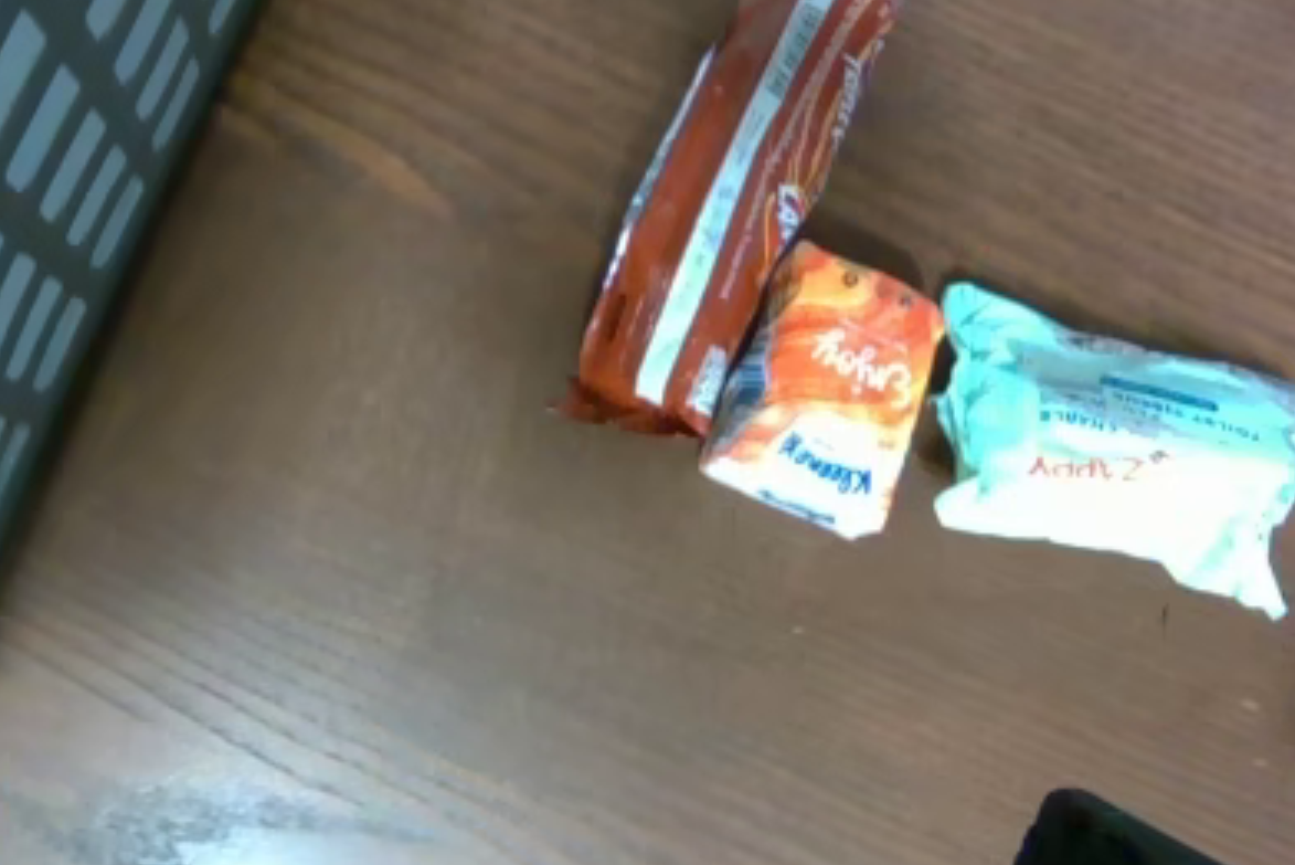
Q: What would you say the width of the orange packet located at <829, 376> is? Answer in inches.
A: 2.0
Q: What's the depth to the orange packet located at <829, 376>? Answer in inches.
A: 12.0
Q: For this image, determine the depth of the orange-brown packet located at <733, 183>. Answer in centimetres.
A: 31.1
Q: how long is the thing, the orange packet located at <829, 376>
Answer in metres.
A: 0.073
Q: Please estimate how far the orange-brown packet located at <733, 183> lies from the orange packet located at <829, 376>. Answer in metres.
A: 0.062
